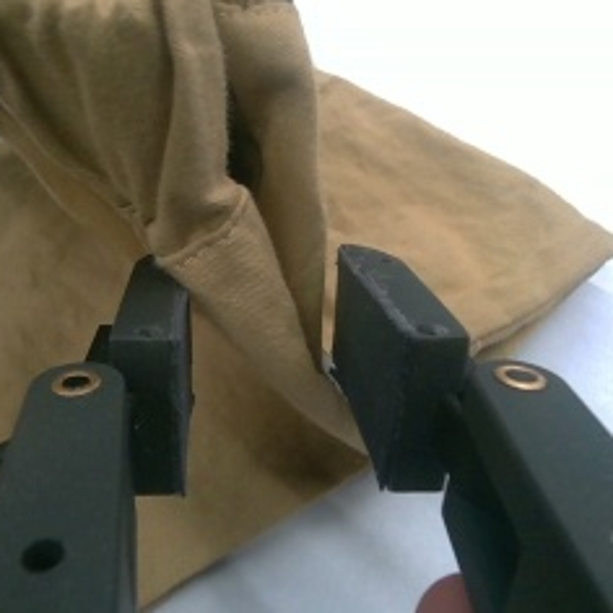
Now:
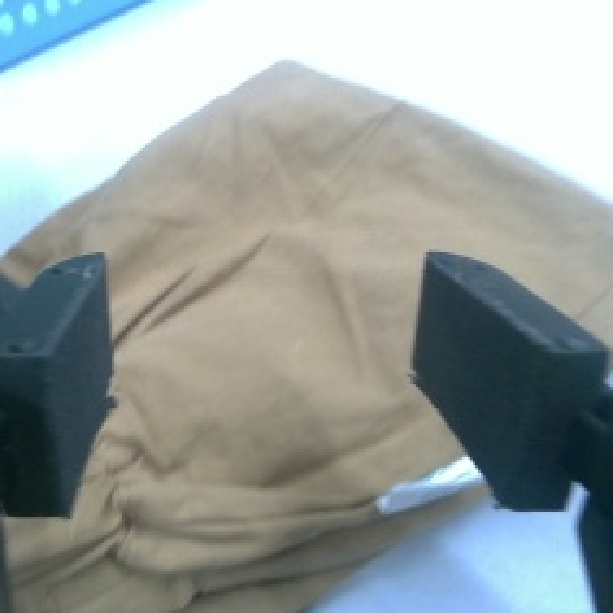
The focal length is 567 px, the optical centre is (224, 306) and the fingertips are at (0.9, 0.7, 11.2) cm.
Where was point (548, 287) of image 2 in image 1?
[471, 251]
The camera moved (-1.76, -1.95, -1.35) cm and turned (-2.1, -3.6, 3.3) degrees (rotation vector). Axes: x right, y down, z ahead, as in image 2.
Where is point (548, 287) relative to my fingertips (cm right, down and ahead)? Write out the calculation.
Same point in image 1: (471, 251)
Lens distortion: small
Without the rotation = (471, 251) rotated by (2.1, 3.6, -3.3) degrees = (512, 212)
Parallax in y = 212 − 287 = -75 px
Pixels from centre = 212 − 306 = -94 px
Depth = (focal length × move down − pixels from centre × move ahead) ÷ parallax = (567 × (-1.95) − (-94) × (-1.35)) ÷ (-75) = (-1105.65 − 126.9) ÷ (-75) = -1232.55 ÷ (-75) = 16.4 cm
Right of the camera = (x − centre x) × depth ÷ focal length = (548 − 224) × 16.4 ÷ 567 = 9.4 cm
Down from the camera = (y − centre y) × depth ÷ focal length = (287 − 306) × 16.4 ÷ 567 = -0.5 cm
Offset = (right, down, depth) − fingertips = (9.4, -0.5, 16.4) − (0.9, 0.7, 11.2) = (8.5, -1.2, 5.2) cm
If I closed now, would that point be between the fingertips? no
